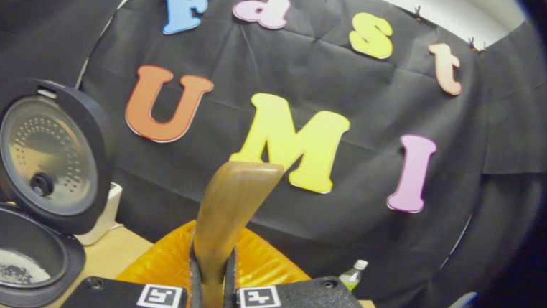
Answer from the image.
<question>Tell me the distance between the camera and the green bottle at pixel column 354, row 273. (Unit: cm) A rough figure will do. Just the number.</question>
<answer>51</answer>
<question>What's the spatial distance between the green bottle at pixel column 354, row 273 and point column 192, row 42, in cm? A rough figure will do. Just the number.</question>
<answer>104</answer>
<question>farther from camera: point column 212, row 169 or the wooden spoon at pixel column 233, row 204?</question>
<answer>point column 212, row 169</answer>
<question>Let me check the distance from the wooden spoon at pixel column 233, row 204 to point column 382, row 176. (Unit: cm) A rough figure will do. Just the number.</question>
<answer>79</answer>
